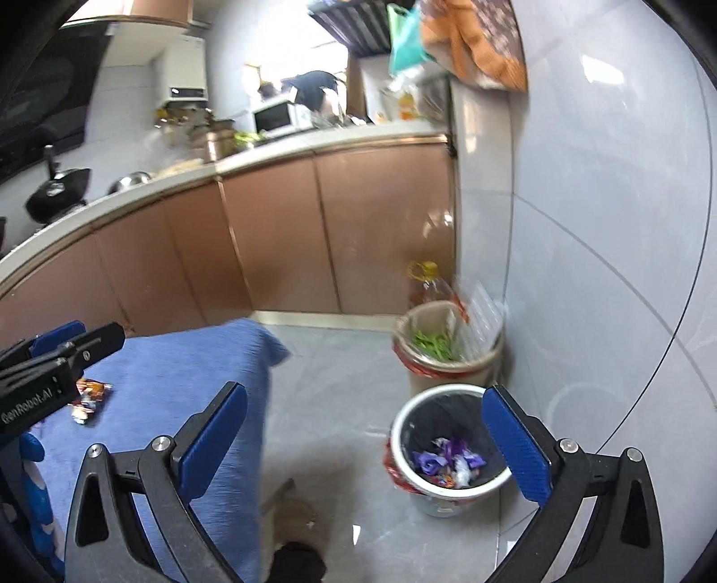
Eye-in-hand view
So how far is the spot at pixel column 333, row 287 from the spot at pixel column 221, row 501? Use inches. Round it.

Around 37 in, point to point.

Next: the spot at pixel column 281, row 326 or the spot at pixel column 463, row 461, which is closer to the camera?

the spot at pixel column 463, row 461

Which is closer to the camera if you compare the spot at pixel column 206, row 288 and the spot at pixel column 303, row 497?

The spot at pixel column 303, row 497 is nearer.

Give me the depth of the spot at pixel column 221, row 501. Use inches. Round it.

8 in.

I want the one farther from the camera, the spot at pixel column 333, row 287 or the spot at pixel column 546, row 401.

My answer is the spot at pixel column 333, row 287.

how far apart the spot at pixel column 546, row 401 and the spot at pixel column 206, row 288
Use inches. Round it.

It comes to 44 in.

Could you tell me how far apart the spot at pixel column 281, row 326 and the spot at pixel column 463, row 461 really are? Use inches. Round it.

approx 40 in

